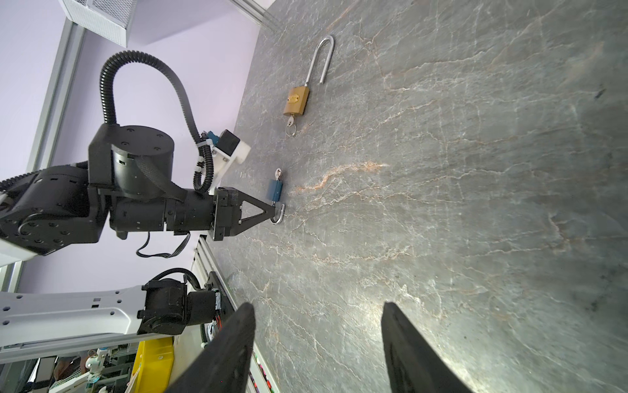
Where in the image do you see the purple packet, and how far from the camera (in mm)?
not in view

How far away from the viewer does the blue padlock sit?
about 392 mm

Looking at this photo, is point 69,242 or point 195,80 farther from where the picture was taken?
point 195,80

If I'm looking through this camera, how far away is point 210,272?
about 573 mm

